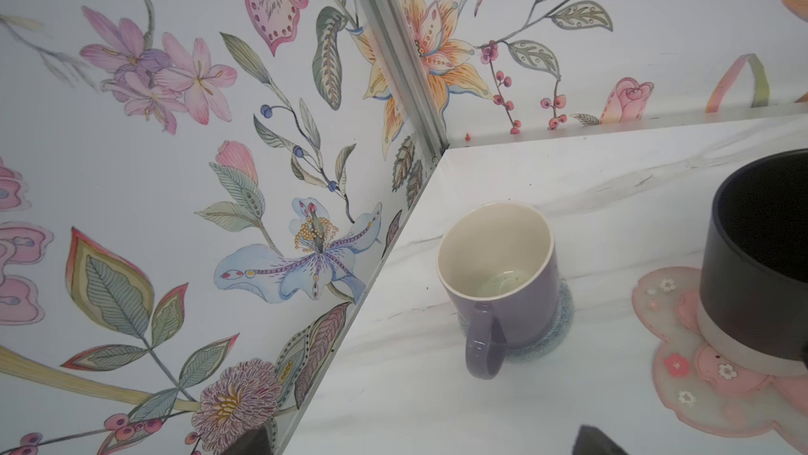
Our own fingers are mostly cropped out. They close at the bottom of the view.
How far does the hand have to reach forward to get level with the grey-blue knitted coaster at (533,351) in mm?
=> 147
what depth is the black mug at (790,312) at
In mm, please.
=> 150
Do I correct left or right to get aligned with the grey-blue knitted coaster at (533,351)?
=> right
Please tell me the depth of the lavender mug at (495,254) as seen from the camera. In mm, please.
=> 290
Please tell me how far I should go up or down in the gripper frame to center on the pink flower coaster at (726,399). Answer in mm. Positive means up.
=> -74
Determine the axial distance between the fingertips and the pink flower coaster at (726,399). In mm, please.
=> 83
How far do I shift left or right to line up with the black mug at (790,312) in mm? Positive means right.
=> +172
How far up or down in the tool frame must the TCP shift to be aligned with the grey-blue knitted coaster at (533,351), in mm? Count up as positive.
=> -93
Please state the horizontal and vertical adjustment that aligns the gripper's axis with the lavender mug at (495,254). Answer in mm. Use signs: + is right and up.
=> +66, -34
